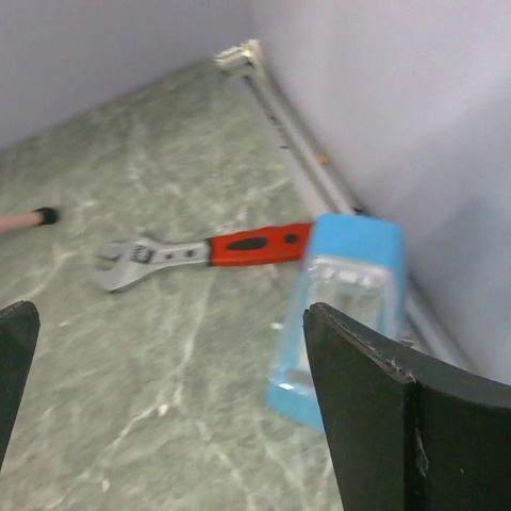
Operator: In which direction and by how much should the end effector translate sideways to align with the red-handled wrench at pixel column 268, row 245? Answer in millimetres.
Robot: 79 millimetres right
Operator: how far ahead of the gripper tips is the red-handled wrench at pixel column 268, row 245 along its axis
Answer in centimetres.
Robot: 19.9 centimetres
